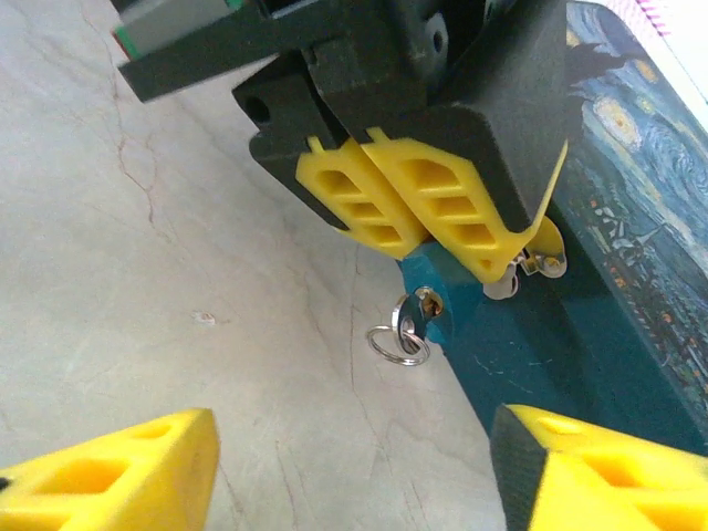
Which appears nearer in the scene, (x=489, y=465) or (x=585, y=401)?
(x=585, y=401)

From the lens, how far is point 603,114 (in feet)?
0.488

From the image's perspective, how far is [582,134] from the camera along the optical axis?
0.136 metres

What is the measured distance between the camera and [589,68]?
160 mm

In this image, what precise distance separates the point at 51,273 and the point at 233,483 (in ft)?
0.260

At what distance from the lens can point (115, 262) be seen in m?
0.132

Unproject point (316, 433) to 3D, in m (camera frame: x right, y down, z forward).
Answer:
(-0.010, 0.053, 0.138)

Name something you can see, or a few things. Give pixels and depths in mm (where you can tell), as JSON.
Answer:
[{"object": "tiny padlock", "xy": [441, 285], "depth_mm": 111}, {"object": "small silvery metal key", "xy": [419, 309], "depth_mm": 117}, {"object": "thin wire key ring", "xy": [397, 342]}]

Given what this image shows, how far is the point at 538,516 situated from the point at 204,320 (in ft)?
0.340

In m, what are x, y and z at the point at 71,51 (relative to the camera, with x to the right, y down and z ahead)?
(-0.100, -0.078, 0.155)

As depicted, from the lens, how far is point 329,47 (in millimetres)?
63

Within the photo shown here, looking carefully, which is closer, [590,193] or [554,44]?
[554,44]

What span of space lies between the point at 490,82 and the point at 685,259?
0.351 feet

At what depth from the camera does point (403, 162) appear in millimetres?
78

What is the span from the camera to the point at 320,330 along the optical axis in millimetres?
153

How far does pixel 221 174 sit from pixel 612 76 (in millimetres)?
154

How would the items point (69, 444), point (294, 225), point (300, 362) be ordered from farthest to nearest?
point (294, 225) > point (300, 362) > point (69, 444)

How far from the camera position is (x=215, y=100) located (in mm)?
174
